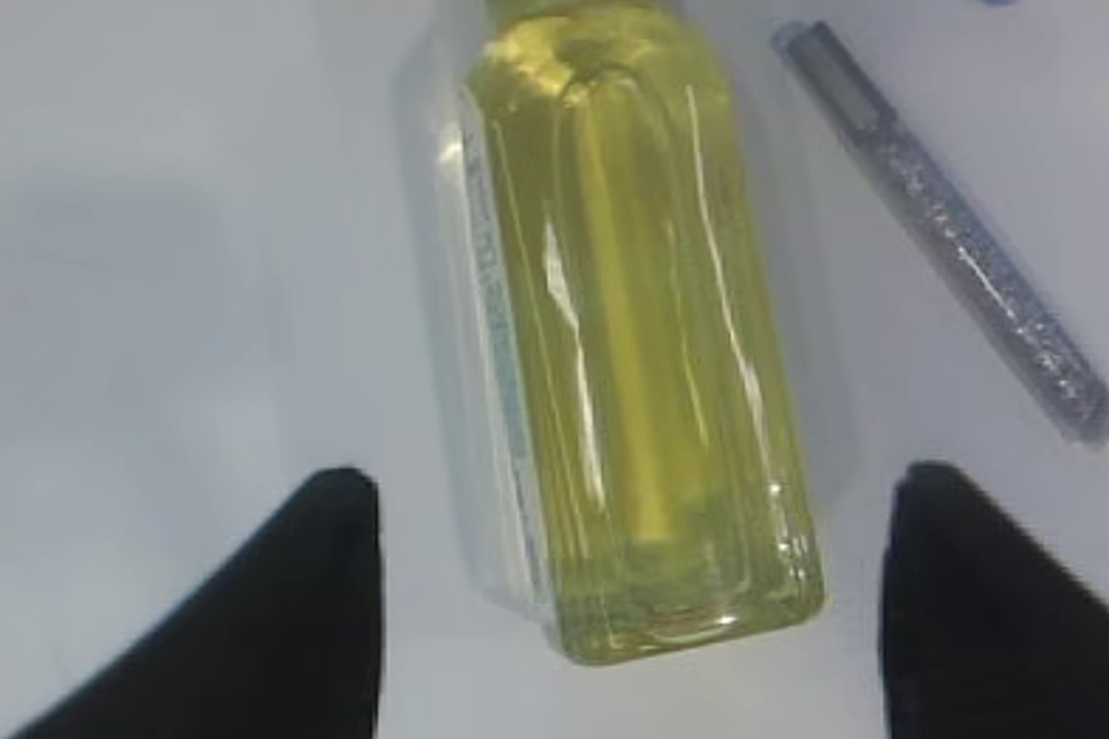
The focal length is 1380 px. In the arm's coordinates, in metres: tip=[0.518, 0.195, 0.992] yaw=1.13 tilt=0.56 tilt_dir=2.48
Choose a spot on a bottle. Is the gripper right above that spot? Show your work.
Bottle: at (639, 342)
Going straight down, the gripper lands at: (508, 485)
Gap right in the picture ≈ 0.025 m
Gap up in the picture ≈ 0.031 m
Picture right, in the arm's axes = (cos(yaw), sin(yaw)) = (cos(1.13), sin(1.13)) = (0.427, 0.904)
Picture up, in the arm's axes = (-sin(yaw), cos(yaw)) = (-0.904, 0.427)
Move = gap right * picture right + gap up * picture up = 0.025 * (0.427, 0.904) + 0.031 * (-0.904, 0.427) = (-0.017, 0.036) m
Target = tip + move = (0.518, 0.195) + (-0.017, 0.036) = (0.501, 0.231) m
Length of the move = sqrt((-0.017)^2 + 0.036^2) = 0.040 m
Lined up (within 0.02 m)? 0.040 >= 0.02, so no
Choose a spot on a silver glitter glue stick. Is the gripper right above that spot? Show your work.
Silver glitter glue stick: at (901, 170)
Going straight down, the gripper lands at: (508, 485)
Gap right in the picture ≈ 0.101 m
Gap up in the picture ≈ 0.080 m
Picture right, in the arm's axes = (cos(yaw), sin(yaw)) = (cos(1.13), sin(1.13)) = (0.427, 0.904)
Picture up, in the arm's axes = (-sin(yaw), cos(yaw)) = (-0.904, 0.427)
Move = gap right * picture right + gap up * picture up = 0.101 * (0.427, 0.904) + 0.080 * (-0.904, 0.427) = (-0.029, 0.125) m
Target = tip + move = (0.518, 0.195) + (-0.029, 0.125) = (0.489, 0.320) m
Length of the move = sqrt((-0.029)^2 + 0.125^2) = 0.128 m
Lined up (within 0.02 m)? 0.128 >= 0.02, so no
